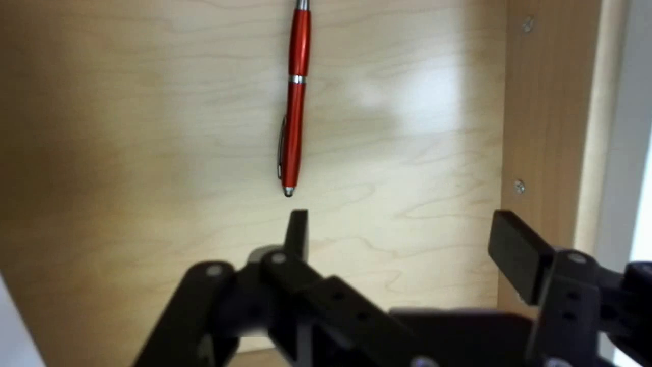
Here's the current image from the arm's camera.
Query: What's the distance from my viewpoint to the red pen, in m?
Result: 0.254
